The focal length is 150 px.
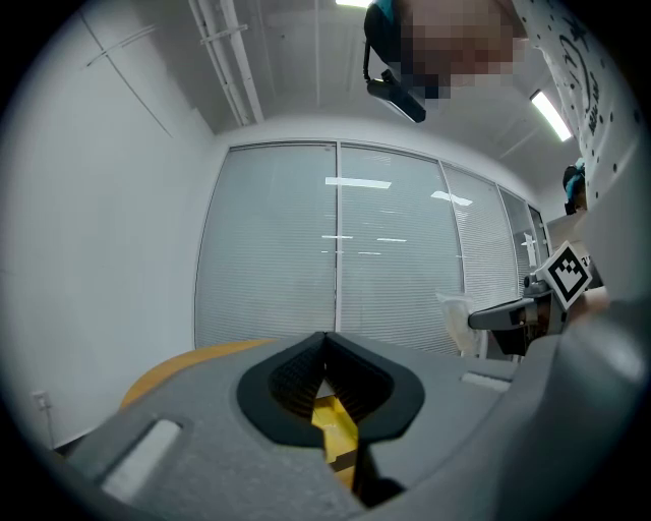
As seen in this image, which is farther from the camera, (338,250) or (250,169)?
(250,169)

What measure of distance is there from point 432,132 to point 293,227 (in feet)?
7.194

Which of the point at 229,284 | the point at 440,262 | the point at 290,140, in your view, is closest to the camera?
the point at 229,284

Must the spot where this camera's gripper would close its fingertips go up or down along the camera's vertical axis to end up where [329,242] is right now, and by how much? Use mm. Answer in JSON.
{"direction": "up", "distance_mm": 167}

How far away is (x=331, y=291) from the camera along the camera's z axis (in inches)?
40.60

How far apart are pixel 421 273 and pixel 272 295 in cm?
112.5

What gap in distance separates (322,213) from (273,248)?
0.455m

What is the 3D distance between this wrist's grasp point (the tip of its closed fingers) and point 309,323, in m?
0.963

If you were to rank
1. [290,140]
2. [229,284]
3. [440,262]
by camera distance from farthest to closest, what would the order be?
1. [290,140]
2. [440,262]
3. [229,284]

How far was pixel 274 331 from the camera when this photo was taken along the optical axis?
0.962 m

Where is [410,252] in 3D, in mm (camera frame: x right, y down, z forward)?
(654, -44, 1104)

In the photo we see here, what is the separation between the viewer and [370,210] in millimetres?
1151

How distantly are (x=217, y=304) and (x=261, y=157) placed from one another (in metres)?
1.335

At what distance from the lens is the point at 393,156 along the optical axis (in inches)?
50.56

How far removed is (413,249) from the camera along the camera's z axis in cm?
111.0

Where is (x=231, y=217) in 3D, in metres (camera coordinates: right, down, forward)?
(-0.765, -0.333, 1.102)

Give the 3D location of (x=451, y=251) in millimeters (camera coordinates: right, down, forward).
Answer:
(1094, -58, 1127)

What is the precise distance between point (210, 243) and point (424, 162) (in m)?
2.179

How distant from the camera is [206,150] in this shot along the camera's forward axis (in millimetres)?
1170

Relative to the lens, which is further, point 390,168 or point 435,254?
point 390,168

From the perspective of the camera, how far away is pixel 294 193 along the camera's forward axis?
45.54 inches

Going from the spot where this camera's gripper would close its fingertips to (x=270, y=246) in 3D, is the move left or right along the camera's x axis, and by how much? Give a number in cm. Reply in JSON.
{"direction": "left", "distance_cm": 41.4}

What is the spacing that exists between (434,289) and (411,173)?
3.557ft

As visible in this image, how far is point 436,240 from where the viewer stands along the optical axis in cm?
113.7

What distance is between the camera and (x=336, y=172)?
1214mm

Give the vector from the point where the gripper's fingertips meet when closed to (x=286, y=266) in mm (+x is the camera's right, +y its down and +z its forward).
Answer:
(-287, 0, 940)

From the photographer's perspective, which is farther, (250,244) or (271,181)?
(271,181)
